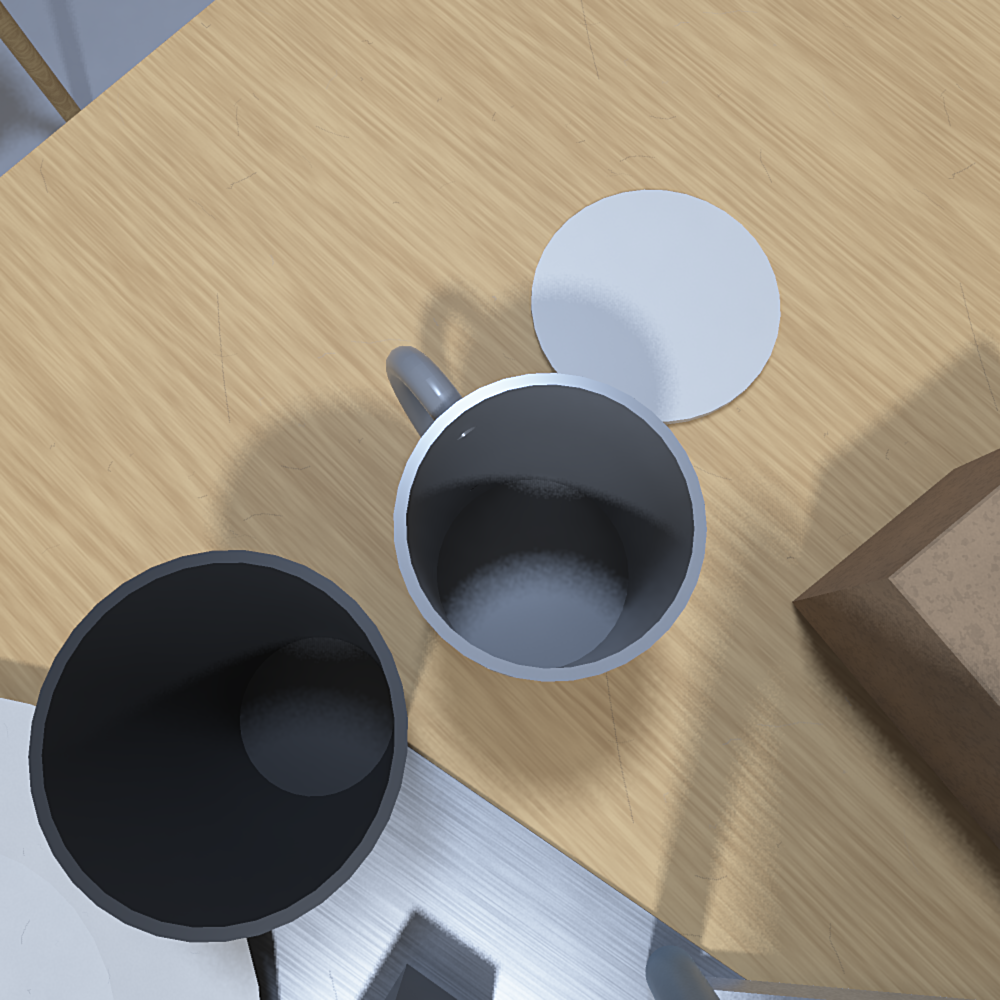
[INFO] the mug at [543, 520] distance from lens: 307 mm
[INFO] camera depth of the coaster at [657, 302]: 325 mm
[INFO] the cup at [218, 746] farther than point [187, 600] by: 55 mm
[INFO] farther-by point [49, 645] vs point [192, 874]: 96 mm
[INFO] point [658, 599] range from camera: 225 mm
